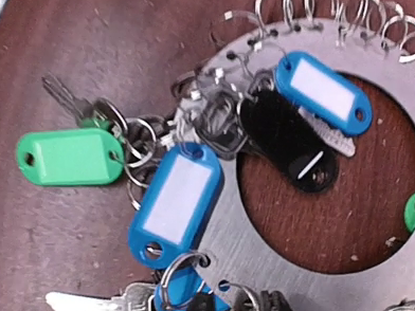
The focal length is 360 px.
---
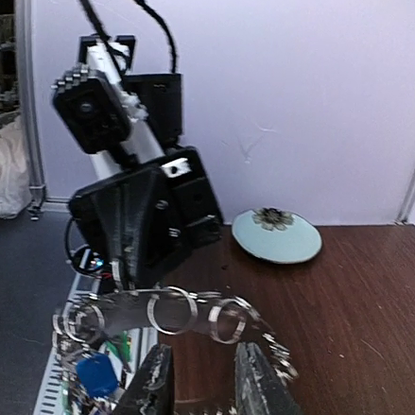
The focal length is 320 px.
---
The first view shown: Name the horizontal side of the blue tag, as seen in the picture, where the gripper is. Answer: Left
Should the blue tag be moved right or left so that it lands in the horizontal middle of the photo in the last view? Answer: Right
